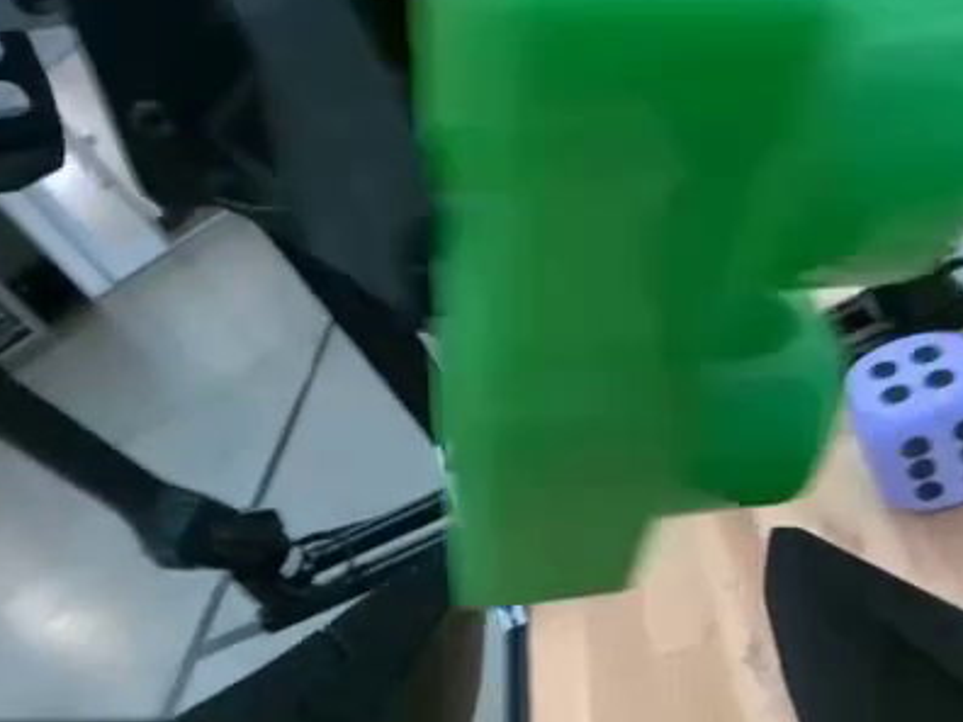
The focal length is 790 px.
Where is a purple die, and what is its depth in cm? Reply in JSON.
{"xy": [932, 421], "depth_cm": 43.7}
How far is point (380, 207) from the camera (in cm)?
7.6
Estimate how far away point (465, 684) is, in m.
0.09
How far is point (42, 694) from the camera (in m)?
2.65
